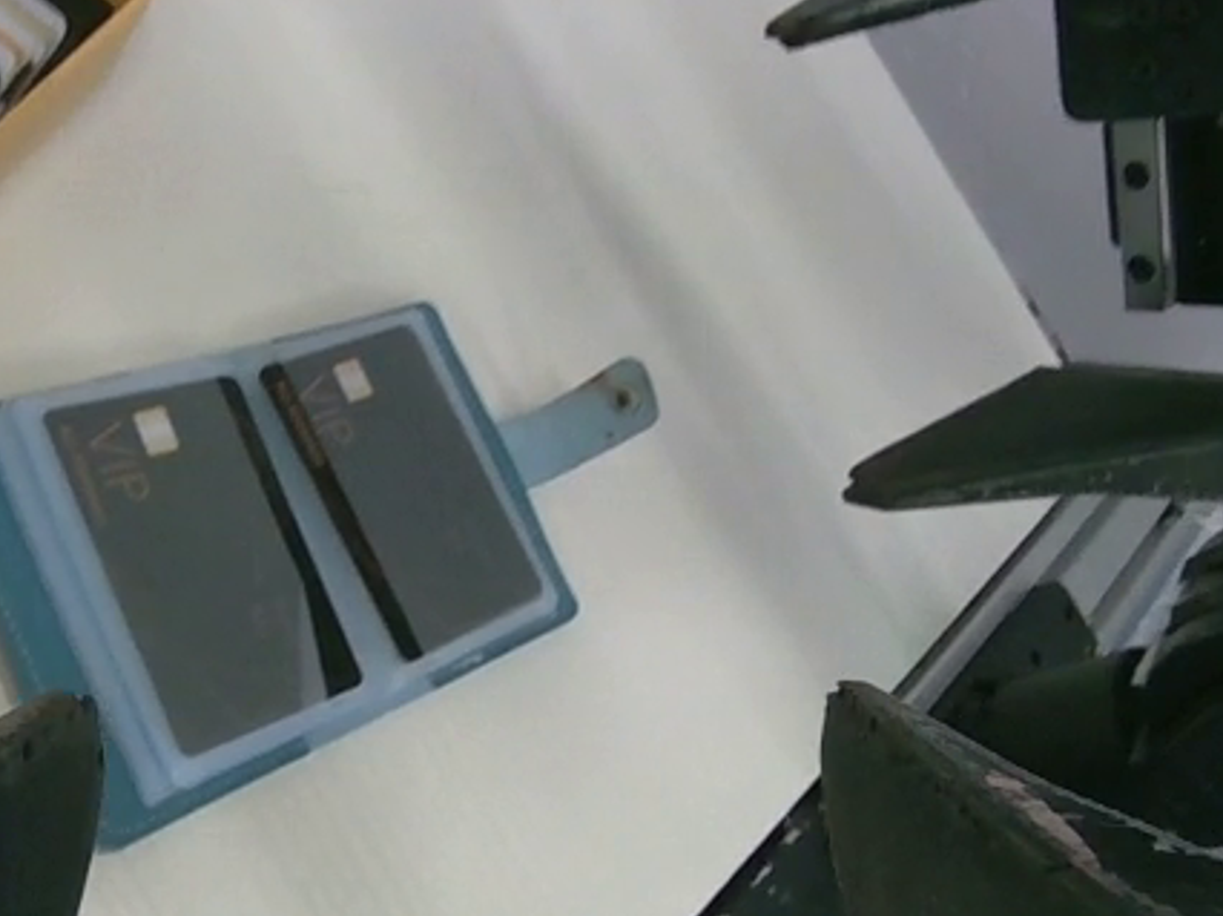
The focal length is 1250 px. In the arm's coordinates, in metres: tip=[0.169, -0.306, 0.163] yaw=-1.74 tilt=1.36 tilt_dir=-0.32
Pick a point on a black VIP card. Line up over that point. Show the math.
Black VIP card: pixel (205, 555)
Where the gripper would land: (70, 899)
Offset right in the image ≈ 0.018 m
Offset up in the image ≈ 0.079 m
Image right, in the arm's axes = (cos(yaw), sin(yaw)) = (cos(-1.74), sin(-1.74)) = (-0.168, -0.986)
Image up, in the arm's axes = (-sin(yaw), cos(yaw)) = (0.986, -0.168)
Move = offset right × image right + offset up × image up = 0.018 × (-0.168, -0.986) + 0.079 × (0.986, -0.168) = (0.075, -0.031) m
Goal = tip + move = (0.169, -0.306) + (0.075, -0.031) = (0.244, -0.337) m
Length of the move = √(0.075² + (-0.031)²) = 0.081 m
Lined up already (within 0.02 m)? 0.081 ≥ 0.02, so no
